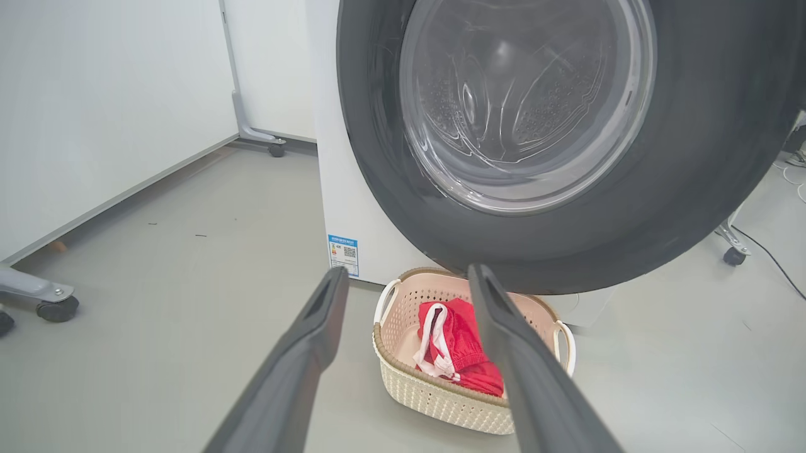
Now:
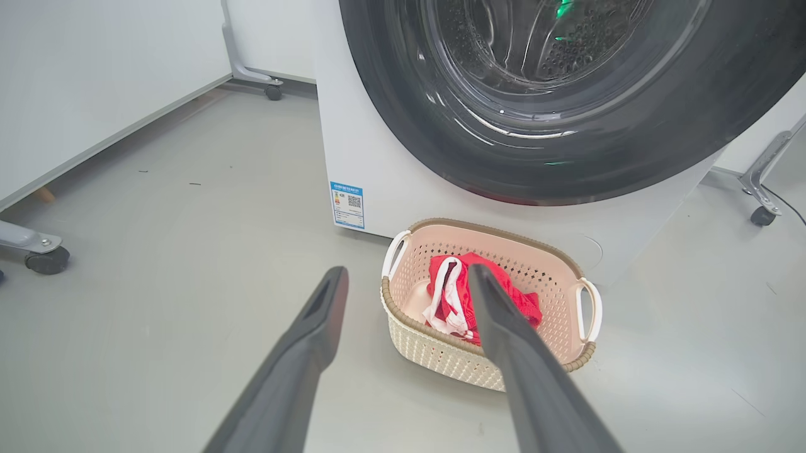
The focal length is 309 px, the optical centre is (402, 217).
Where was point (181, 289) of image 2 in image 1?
[185, 337]
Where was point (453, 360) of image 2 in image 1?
[441, 402]
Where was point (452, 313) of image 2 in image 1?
[439, 356]
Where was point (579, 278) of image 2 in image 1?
[555, 321]
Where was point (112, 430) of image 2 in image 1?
out of view
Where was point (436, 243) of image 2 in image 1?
[425, 289]
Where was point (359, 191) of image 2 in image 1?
[354, 243]
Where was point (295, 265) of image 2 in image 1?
[293, 313]
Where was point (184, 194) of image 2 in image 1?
[190, 245]
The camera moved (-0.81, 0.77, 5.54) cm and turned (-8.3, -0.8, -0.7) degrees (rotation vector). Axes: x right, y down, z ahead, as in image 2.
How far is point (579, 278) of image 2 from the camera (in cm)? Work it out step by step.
Same point in image 1: (555, 321)
Lens distortion: small
Corrected for the turn = (555, 321) rotated by (8.3, 0.8, 0.7) degrees = (554, 275)
Parallax in x = 554 - 579 = -25 px
Pixels from centre = 554 - 402 = 152 px
Depth = (focal length * move right - pixels from centre * move ahead) / parallax = (309 * (-0.81) - 152 * 5.54) / (-25) = (-250.29 - 842.08) / (-25) = -1092.37 / (-25) = 43.7 cm
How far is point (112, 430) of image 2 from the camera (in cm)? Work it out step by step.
Same point in image 1: out of view, so can't triangulate
Estimated depth ≈ 35.3 cm
